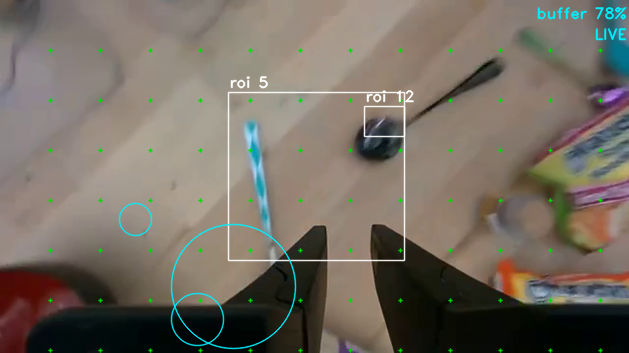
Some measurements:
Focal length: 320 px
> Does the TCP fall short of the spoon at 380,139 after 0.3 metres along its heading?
no
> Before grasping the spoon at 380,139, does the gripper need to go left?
no
